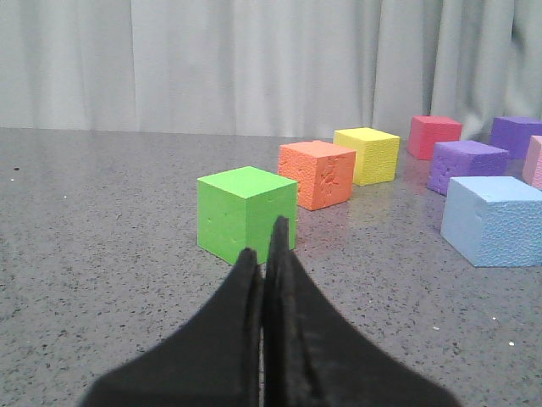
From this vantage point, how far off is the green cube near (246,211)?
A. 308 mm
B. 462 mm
A. 308 mm
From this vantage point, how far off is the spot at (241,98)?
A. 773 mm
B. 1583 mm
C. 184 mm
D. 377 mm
A. 773 mm
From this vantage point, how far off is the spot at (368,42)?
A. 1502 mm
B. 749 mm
B. 749 mm
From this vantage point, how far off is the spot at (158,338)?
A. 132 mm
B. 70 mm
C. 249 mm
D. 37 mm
C. 249 mm
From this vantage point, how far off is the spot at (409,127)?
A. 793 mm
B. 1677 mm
A. 793 mm
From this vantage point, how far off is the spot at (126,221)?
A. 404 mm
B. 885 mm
A. 404 mm
